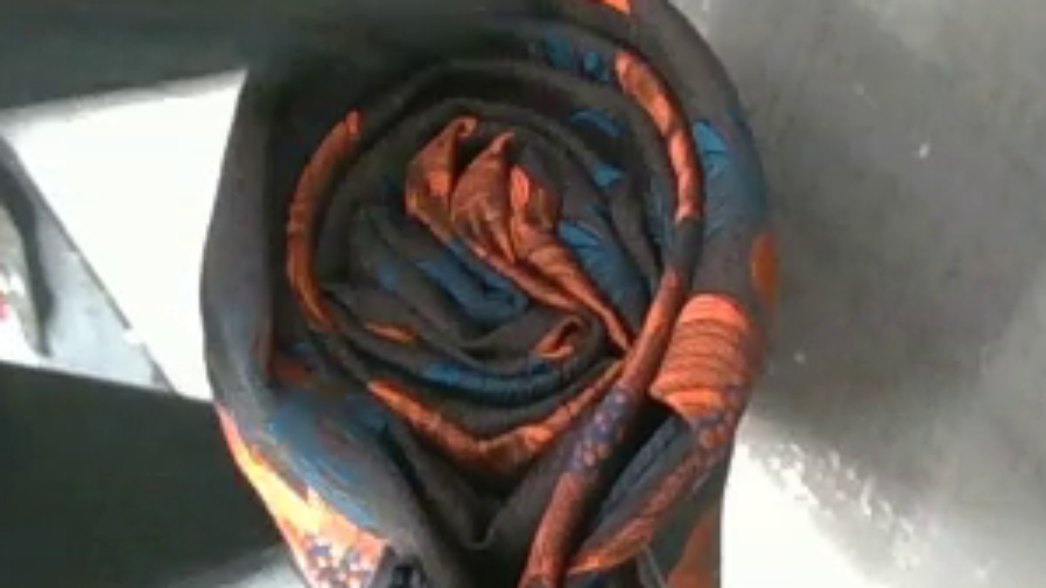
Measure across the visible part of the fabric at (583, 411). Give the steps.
True size ≈ 5.3 cm
Endpoints: (298, 554), (768, 320)
Size in pixels = √((768 − 298)² + (554 − 320)²) = 525 px
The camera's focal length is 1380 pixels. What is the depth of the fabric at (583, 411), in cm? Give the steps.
Distance from the camera = focal length × true size ÷ size in pixels = 1380 × 5.3 ÷ 525 = 13.9 cm
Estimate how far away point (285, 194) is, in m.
0.142
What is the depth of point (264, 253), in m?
0.139
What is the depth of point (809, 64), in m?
0.157
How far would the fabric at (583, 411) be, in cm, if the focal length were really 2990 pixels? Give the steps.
Distance from the camera = focal length × true size ÷ size in pixels = 2990 × 5.3 ÷ 525 = 30.2 cm
